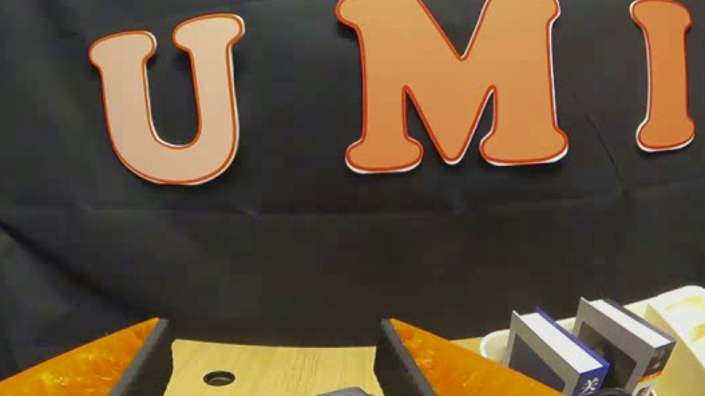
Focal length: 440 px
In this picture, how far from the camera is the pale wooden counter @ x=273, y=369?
73.5 centimetres
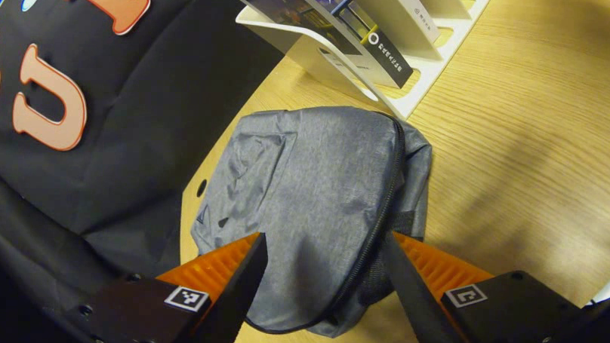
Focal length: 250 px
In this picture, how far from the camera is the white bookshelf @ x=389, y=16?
18.7 centimetres
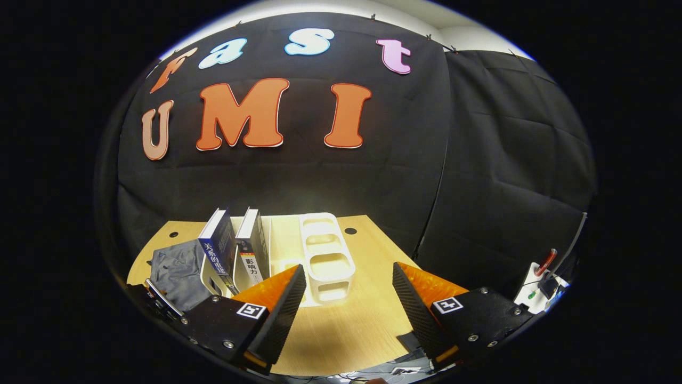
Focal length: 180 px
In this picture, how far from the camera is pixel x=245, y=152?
58.5 centimetres
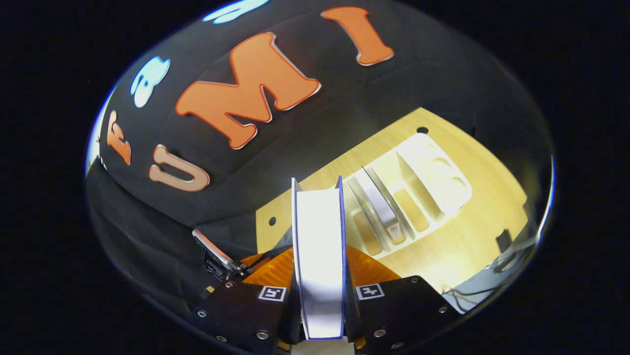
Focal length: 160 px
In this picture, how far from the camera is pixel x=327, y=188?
70.8 centimetres
